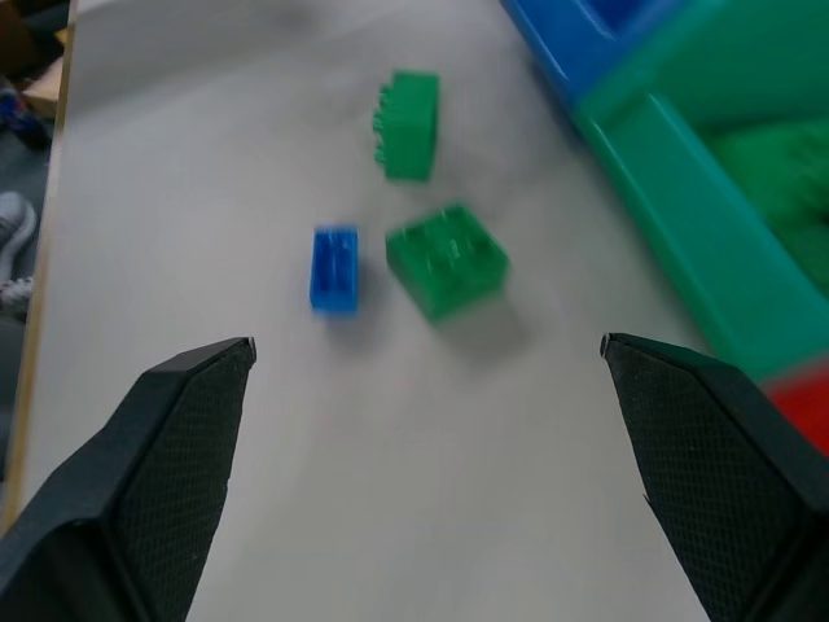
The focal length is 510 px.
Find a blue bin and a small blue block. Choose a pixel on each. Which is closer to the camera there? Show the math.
Blue bin: at (577, 38), depth ≈ 20.7 cm
Small blue block: at (334, 242), depth ≈ 18.5 cm
Depths: 18.5 < 20.7
Closer: small blue block
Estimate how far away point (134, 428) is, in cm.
6.4
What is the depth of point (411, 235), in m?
0.183
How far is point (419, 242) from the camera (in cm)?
18.1
